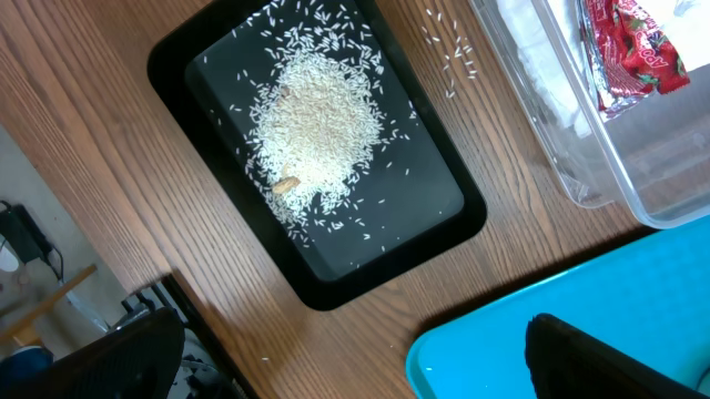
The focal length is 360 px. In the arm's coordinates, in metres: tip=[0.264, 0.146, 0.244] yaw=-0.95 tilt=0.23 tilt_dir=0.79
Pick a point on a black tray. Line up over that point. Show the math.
Black tray: at (429, 215)
Spot straight below the gripper: (366, 176)
Error right in the picture ≈ 0.061 m
Error up in the picture ≈ -0.036 m
Picture right, in the arm's axes = (cos(yaw), sin(yaw)) = (cos(-0.95), sin(-0.95)) = (0.582, -0.813)
Picture up, in the arm's axes = (-sin(yaw), cos(yaw)) = (0.813, 0.582)
Move = error right · picture right + error up · picture up = 0.061 · (0.582, -0.813) + (-0.036) · (0.813, 0.582) = (0.006, -0.071) m
Target = tip + move = (0.264, 0.146) + (0.006, -0.071) = (0.270, 0.075) m
Distance to move = √(0.006² + (-0.071)²) = 0.071 m
Lined up to begin with (within 0.02 m)? 0.071 ≥ 0.02, so no
